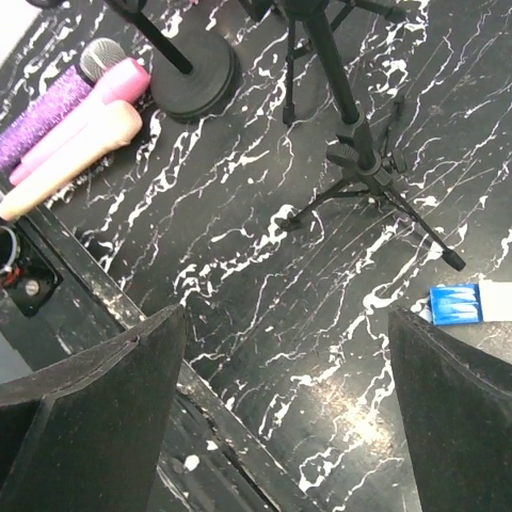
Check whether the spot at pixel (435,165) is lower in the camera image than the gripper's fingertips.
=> No.
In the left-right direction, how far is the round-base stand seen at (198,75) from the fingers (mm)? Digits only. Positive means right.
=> -106
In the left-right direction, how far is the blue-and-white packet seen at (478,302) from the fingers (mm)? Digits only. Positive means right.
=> +156
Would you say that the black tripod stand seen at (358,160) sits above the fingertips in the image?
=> Yes.
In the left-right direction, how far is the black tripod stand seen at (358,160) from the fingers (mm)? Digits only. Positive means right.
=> +51
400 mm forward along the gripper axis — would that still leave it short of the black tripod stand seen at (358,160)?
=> No.
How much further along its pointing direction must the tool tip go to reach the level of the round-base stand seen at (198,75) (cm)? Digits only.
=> 40.2
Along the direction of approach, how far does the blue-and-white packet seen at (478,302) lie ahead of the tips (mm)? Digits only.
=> 114
